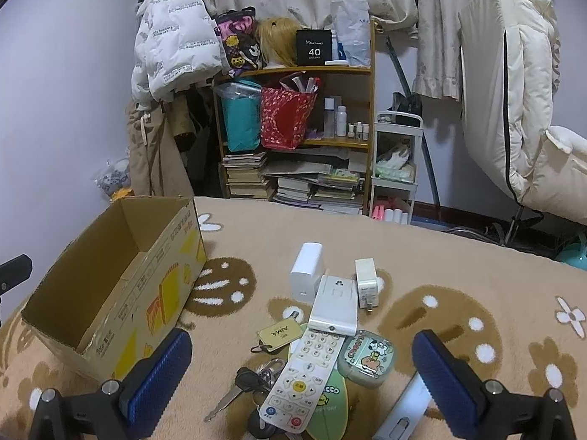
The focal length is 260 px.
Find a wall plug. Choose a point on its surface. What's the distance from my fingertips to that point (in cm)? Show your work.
Where the fingertips would meet: at (303, 328), depth: about 12.9 cm
Wall plug: at (365, 280), depth: about 29.4 cm
Ahead = object depth - fingertip depth = 29.4 - 12.9 = 16.5 cm
Right of the fingertips: about 7.4 cm
Down from the fingertips: about -0.9 cm
Distance = sqrt(ahead^2 + right^2 + down^2) = sqrt(16.5^2 + 7.4^2 + (-0.9)^2) = 18.1 cm
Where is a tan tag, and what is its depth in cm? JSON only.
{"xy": [279, 335], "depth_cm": 28.0}
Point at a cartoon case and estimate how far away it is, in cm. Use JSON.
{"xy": [368, 358], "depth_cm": 23.3}
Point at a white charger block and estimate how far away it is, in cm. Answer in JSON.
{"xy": [306, 267], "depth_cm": 30.8}
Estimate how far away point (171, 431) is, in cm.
18.8
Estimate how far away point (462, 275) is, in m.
0.347
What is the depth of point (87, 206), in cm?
97.2
